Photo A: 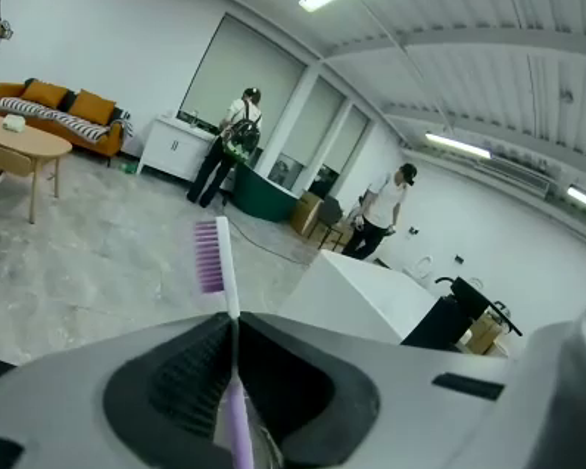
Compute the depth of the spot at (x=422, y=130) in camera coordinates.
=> 400 cm
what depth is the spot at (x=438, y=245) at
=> 415 cm
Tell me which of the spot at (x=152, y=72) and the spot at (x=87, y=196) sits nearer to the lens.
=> the spot at (x=87, y=196)
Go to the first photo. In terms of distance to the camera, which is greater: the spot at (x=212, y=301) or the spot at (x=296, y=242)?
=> the spot at (x=296, y=242)
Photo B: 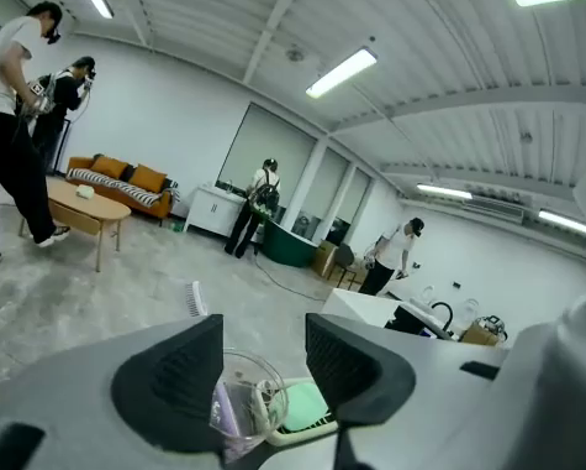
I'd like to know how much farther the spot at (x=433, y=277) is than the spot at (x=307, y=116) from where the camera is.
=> 66 cm
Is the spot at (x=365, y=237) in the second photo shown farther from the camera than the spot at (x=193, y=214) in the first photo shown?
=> yes
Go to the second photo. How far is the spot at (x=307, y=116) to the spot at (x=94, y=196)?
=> 341 cm
